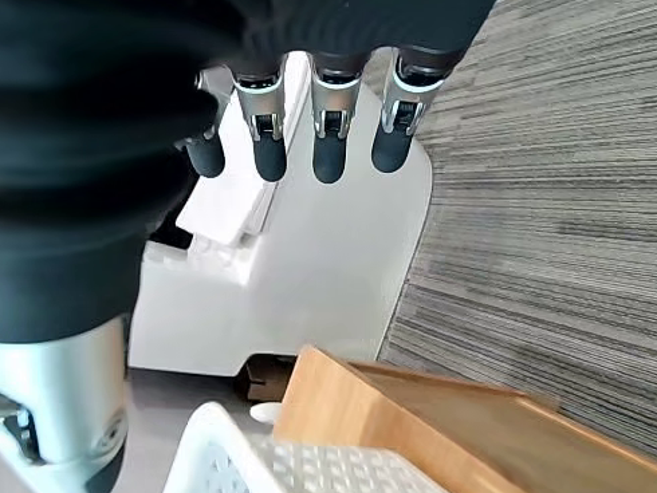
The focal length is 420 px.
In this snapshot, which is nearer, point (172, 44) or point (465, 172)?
point (172, 44)

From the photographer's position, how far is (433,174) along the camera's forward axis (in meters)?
1.07

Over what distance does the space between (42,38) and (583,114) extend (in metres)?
0.97

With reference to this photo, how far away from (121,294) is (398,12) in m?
0.07

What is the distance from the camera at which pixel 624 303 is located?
0.72m

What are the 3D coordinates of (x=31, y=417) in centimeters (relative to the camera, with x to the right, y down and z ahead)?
(-4.5, 2.6, 6.0)

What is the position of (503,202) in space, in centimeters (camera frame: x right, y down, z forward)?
(35.4, -8.7, 90.3)

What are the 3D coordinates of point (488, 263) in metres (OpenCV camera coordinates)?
(0.322, 0.036, 0.885)

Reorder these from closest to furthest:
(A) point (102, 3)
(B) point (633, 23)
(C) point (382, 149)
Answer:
(A) point (102, 3), (C) point (382, 149), (B) point (633, 23)

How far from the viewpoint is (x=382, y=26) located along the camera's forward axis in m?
0.08

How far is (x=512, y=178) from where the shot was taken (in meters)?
0.90

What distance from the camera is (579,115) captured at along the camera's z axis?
84.8 cm

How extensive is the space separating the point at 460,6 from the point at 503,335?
2.744ft

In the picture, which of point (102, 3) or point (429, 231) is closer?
point (102, 3)

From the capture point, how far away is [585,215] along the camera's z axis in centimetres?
79.5

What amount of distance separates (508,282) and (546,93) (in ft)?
1.28

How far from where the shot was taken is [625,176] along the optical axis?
767 mm

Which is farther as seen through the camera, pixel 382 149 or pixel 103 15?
pixel 382 149

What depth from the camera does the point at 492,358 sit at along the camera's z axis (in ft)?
2.69

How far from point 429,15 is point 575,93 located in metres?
0.94

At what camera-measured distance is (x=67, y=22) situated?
43 millimetres

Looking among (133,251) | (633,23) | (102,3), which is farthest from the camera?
(633,23)

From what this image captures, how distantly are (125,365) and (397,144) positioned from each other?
14.1cm
